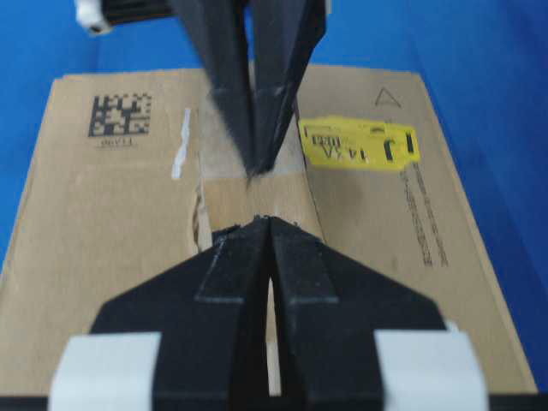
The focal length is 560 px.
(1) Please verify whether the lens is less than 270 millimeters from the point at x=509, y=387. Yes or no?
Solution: Yes.
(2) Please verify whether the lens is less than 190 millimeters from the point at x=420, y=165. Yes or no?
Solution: No.
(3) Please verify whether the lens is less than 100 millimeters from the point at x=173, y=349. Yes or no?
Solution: Yes.
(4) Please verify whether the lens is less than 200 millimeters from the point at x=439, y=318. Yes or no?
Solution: Yes.
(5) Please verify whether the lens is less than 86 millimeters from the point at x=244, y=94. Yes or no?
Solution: No.
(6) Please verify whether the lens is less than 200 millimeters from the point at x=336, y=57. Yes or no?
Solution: No.
